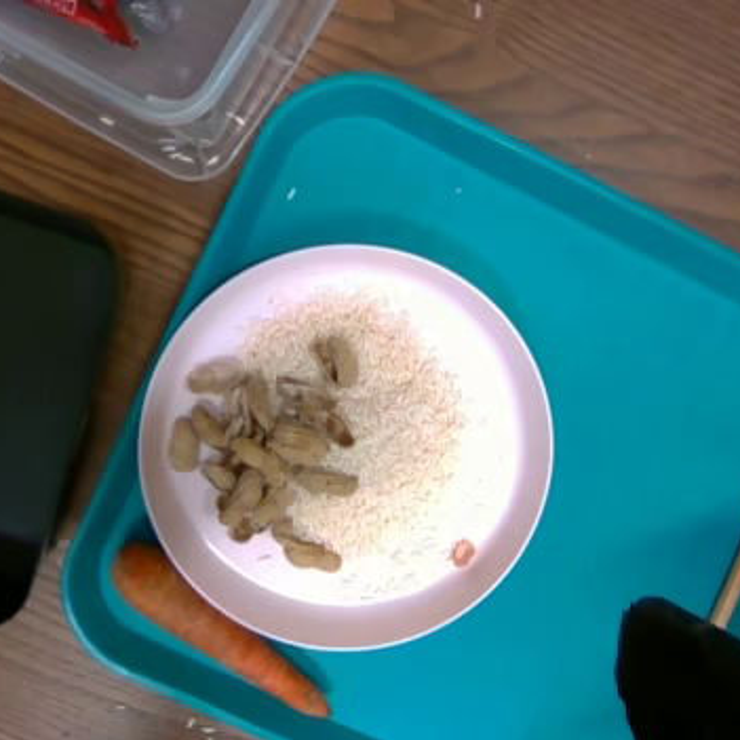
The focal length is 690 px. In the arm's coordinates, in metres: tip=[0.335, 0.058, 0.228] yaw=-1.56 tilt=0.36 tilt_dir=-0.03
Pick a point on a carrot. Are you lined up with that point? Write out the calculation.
Carrot: pixel (159, 593)
Going straight down, the gripper lands at: (284, 409)
Error right in the picture ≈ -0.056 m
Error up in the picture ≈ -0.084 m
Picture right, in the arm's axes = (cos(yaw), sin(yaw)) = (cos(-1.56), sin(-1.56)) = (0.011, -1.000)
Picture up, in the arm's axes = (-sin(yaw), cos(yaw)) = (1.000, 0.011)
Move = error right · picture right + error up · picture up = -0.056 · (0.011, -1.000) + (-0.084) · (1.000, 0.011) = (-0.085, 0.055) m
Goal = tip + move = (0.335, 0.058) + (-0.085, 0.055) = (0.250, 0.113) m
Distance to move = √((-0.085)² + 0.055²) = 0.101 m
Lined up (within 0.02 m)? 0.101 ≥ 0.02, so no
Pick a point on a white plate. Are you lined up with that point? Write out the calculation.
White plate: pixel (266, 593)
Going straight down, the gripper lands at: (284, 409)
Error right in the picture ≈ -0.007 m
Error up in the picture ≈ -0.092 m
Picture right, in the arm's axes = (cos(yaw), sin(yaw)) = (cos(-1.56), sin(-1.56)) = (0.011, -1.000)
Picture up, in the arm's axes = (-sin(yaw), cos(yaw)) = (1.000, 0.011)
Move = error right · picture right + error up · picture up = -0.007 · (0.011, -1.000) + (-0.092) · (1.000, 0.011) = (-0.092, 0.006) m
Goal = tip + move = (0.335, 0.058) + (-0.092, 0.006) = (0.243, 0.064) m
Distance to move = √((-0.092)² + 0.006²) = 0.092 m
Lined up (within 0.02 m)? 0.092 ≥ 0.02, so no
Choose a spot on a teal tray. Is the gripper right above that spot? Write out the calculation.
Teal tray: pixel (684, 344)
Going straight down, the gripper lands at: (284, 409)
Error right in the picture ≈ 0.188 m
Error up in the picture ≈ 0.030 m
Picture right, in the arm's axes = (cos(yaw), sin(yaw)) = (cos(-1.56), sin(-1.56)) = (0.011, -1.000)
Picture up, in the arm's axes = (-sin(yaw), cos(yaw)) = (1.000, 0.011)
Move = error right · picture right + error up · picture up = 0.188 · (0.011, -1.000) + 0.030 · (1.000, 0.011) = (0.032, -0.188) m
Goal = tip + move = (0.335, 0.058) + (0.032, -0.188) = (0.367, -0.130) m
Distance to move = √(0.032² + (-0.188)²) = 0.191 m
Lined up (within 0.02 m)? 0.191 ≥ 0.02, so no
